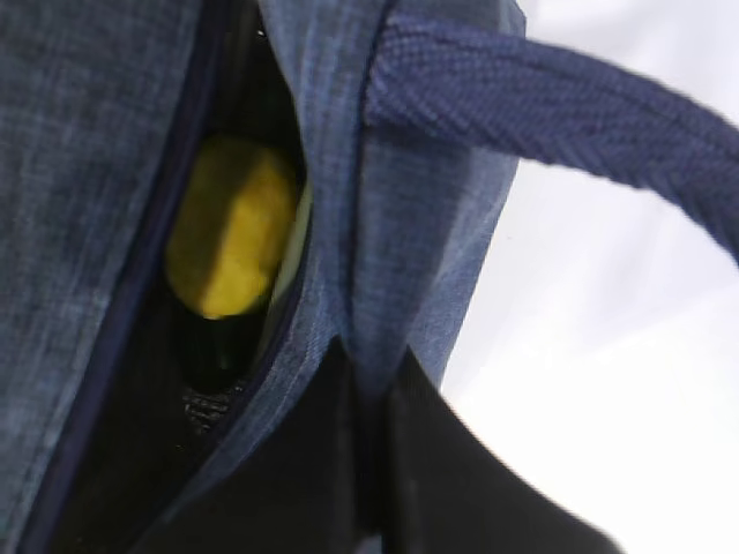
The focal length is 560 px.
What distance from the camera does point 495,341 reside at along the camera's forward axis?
0.288 metres

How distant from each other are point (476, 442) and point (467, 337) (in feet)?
0.699

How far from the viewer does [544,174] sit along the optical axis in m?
0.277

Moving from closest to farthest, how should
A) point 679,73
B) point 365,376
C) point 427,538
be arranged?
point 427,538 → point 365,376 → point 679,73

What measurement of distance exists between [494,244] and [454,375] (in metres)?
0.071

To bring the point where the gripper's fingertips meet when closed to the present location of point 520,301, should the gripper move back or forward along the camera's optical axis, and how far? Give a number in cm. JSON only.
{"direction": "forward", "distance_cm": 16.4}

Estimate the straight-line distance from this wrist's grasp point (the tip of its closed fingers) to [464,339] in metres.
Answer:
0.176

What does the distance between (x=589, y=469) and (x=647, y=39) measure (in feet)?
0.694

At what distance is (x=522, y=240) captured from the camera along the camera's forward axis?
0.924 ft

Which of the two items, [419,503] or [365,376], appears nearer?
[419,503]

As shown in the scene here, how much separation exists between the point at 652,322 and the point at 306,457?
251 millimetres

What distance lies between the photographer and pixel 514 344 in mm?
288

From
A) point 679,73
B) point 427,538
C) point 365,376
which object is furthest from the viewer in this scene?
point 679,73

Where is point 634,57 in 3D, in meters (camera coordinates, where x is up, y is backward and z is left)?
(0.094, -0.269, -0.123)

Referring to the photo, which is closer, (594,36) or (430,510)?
(430,510)

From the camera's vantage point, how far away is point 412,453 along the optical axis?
7.6cm

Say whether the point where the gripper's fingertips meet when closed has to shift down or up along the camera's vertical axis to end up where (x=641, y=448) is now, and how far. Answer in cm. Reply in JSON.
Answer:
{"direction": "down", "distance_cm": 7.1}

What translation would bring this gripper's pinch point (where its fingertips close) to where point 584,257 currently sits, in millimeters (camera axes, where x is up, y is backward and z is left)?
(25, -158, -106)

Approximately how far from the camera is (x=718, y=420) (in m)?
0.280

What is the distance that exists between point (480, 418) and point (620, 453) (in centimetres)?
7.1

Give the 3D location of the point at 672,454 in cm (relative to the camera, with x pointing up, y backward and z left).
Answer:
(-9.8, -28.4, -14.9)

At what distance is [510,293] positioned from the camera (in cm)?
28.5

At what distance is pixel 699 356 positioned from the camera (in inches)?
10.94

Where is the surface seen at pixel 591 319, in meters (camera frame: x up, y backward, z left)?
(-0.031, -0.282, -0.109)

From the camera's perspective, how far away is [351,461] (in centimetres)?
7.6
